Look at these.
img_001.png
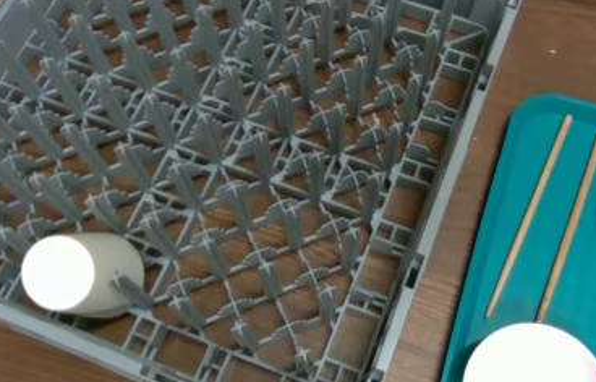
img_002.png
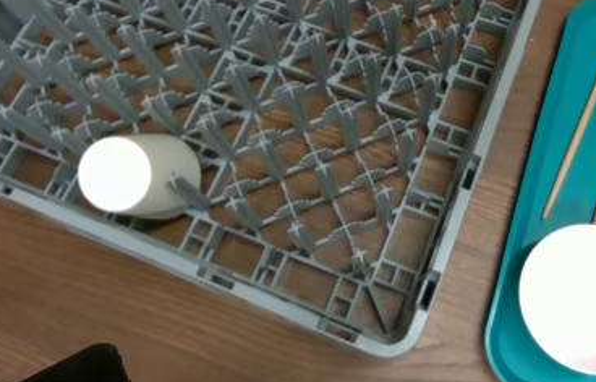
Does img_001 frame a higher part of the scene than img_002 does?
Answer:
yes
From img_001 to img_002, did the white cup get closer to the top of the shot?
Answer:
yes
